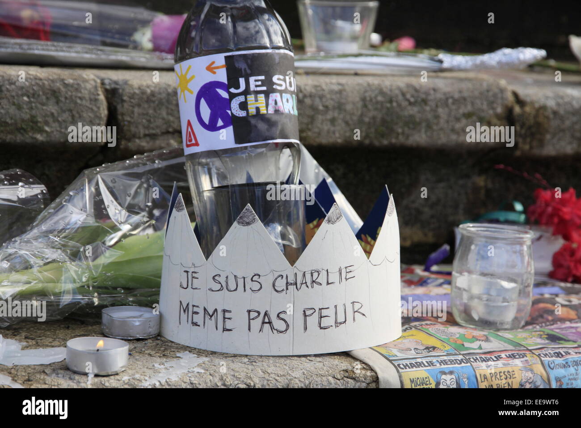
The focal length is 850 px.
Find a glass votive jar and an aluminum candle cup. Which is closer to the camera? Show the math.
Glass votive jar: pixel (492, 276), depth ≈ 61.1 cm
Aluminum candle cup: pixel (97, 356), depth ≈ 50.9 cm
Compare the depths: 50.9 < 61.1
Closer to the camera: aluminum candle cup
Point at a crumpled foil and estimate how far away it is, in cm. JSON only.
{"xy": [493, 59], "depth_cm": 80.7}
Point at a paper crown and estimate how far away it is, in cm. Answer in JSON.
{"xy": [282, 290], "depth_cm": 53.2}
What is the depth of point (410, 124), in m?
0.746
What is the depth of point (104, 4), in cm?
78.8
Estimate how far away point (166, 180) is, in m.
0.654
